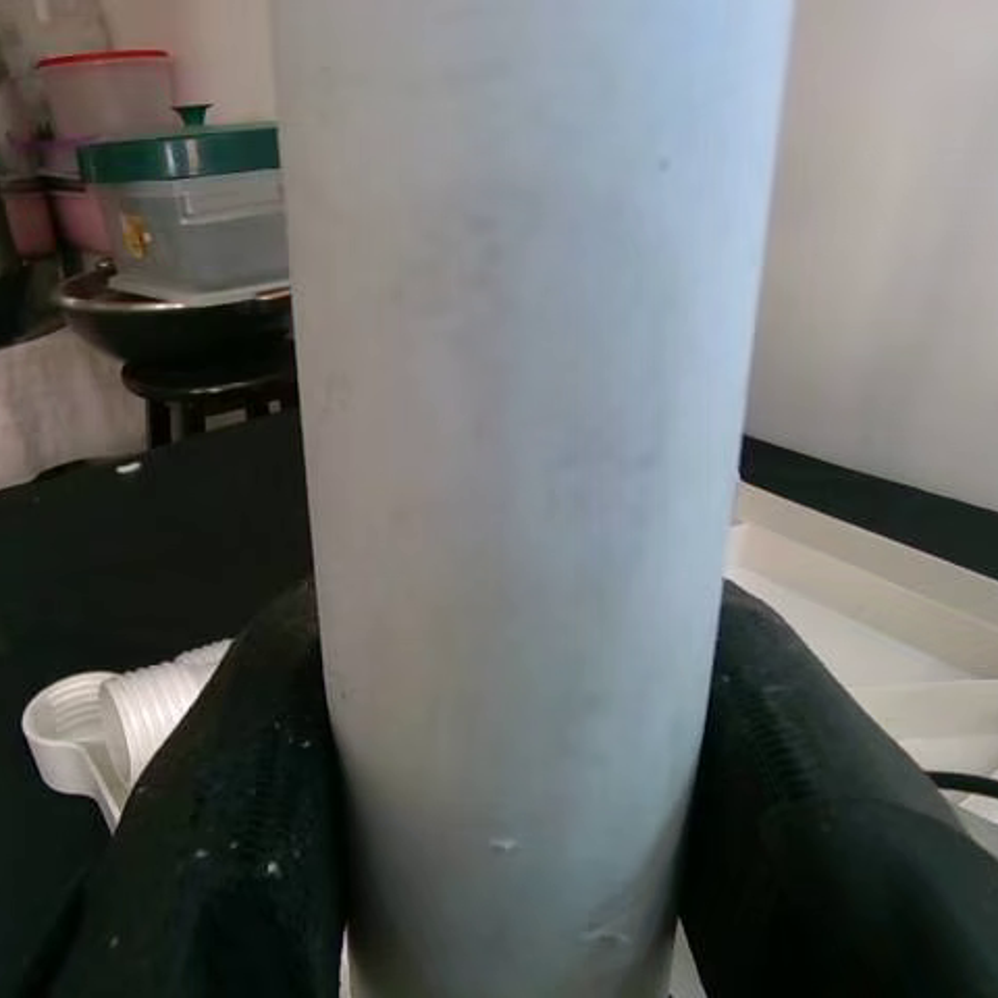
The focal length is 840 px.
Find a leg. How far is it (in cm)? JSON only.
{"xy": [527, 414], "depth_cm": 5.3}
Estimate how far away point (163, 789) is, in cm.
6.2
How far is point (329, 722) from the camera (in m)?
0.069
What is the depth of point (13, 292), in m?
1.110
